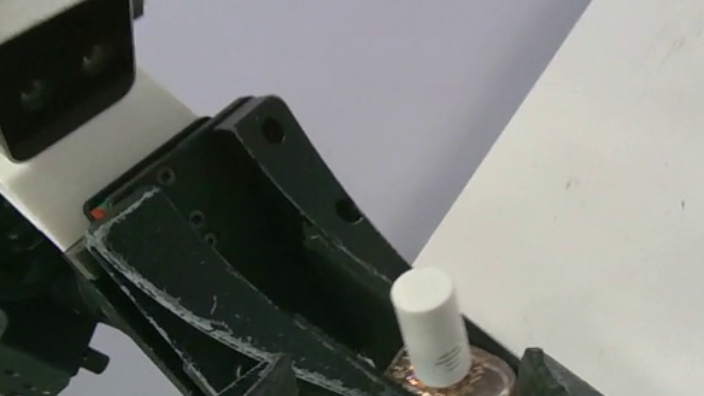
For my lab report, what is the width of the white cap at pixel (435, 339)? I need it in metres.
0.015
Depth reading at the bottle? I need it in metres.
0.164
